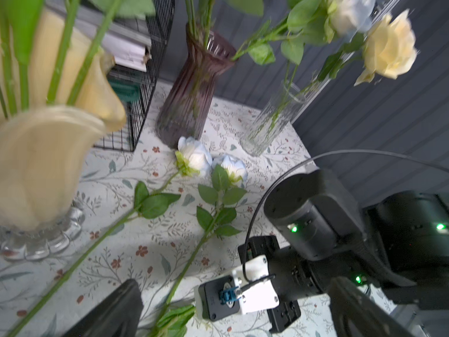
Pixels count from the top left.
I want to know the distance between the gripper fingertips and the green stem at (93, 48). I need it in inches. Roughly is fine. Around 8 inches to the green stem at (93, 48).
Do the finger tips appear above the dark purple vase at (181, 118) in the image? No.
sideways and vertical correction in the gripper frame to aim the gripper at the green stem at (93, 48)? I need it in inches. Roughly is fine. Shift 4 inches left and 4 inches up.
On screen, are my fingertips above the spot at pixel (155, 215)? No.
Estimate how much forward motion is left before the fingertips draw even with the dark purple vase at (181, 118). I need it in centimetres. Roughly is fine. The dark purple vase at (181, 118): 34 centimetres.
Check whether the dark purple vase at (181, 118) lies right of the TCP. no
